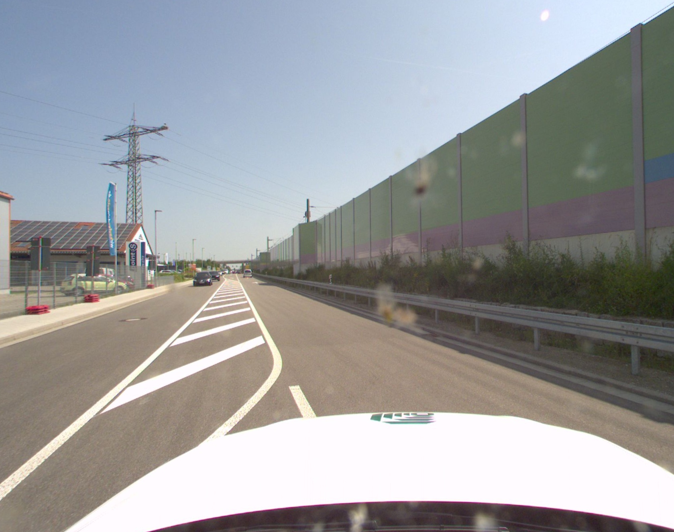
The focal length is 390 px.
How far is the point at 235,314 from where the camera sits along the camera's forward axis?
1469 centimetres

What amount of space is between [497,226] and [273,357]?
9233 mm

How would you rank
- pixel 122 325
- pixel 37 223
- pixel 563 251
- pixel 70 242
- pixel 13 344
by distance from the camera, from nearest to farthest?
pixel 563 251, pixel 13 344, pixel 122 325, pixel 70 242, pixel 37 223

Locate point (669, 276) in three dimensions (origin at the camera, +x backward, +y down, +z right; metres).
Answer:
(-5.90, 0.18, 5.74)

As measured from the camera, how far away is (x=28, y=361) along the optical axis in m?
8.46

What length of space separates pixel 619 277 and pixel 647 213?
1.85 m

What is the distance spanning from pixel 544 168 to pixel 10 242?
126ft

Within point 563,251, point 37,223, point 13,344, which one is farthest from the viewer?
point 37,223

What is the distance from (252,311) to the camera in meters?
15.7

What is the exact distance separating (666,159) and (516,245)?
5.03 m

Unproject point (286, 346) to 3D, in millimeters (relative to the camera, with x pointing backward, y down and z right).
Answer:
(-8189, 1613, -963)

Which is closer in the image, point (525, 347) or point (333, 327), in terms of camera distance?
point (525, 347)

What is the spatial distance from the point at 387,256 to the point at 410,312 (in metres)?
8.39

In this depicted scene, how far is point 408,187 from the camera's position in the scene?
20071 millimetres

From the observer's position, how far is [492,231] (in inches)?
516

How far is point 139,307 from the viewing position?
67.5ft

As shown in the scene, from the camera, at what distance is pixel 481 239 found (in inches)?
538

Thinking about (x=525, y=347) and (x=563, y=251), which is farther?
(x=563, y=251)

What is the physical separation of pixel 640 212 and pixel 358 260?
21748mm

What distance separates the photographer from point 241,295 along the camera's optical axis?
2645 cm

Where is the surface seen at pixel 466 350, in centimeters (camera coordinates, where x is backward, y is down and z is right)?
(-728, 162, 255)

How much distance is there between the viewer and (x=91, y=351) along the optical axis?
29.8 ft

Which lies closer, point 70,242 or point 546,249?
point 546,249
